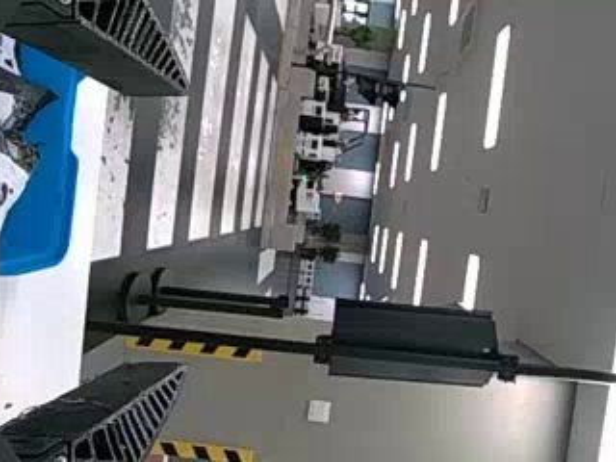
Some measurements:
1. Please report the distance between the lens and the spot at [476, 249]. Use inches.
162.6 in
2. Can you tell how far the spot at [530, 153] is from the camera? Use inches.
125.8 in
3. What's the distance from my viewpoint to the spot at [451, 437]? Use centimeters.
235.7 cm
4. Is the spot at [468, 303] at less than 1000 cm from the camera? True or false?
true
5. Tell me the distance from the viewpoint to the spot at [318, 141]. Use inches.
342.2 in
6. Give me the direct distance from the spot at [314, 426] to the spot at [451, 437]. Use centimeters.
80.0 cm
